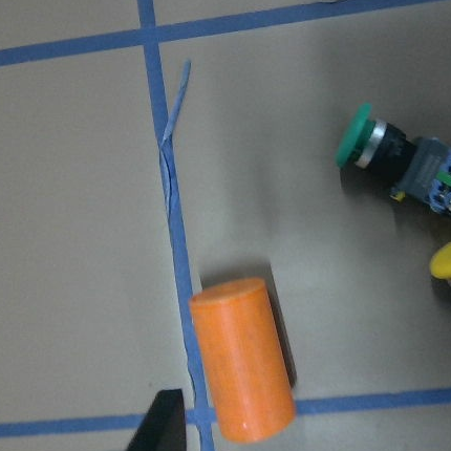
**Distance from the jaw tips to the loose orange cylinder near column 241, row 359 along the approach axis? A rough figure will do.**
0.11 metres

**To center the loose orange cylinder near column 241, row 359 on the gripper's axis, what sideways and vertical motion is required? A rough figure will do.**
Left 0.04 metres, then down 0.03 metres

